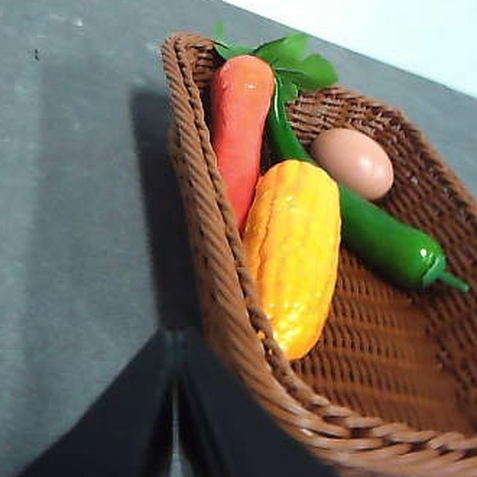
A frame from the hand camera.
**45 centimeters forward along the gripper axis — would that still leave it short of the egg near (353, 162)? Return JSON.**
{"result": false}

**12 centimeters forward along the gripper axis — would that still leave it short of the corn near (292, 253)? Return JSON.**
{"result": true}

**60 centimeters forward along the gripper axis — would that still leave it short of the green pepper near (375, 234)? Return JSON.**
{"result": false}

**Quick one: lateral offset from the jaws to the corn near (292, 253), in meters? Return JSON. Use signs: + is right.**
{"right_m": 0.05}

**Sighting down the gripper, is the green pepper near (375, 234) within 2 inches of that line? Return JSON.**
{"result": false}

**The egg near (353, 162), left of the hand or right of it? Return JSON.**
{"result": "right"}

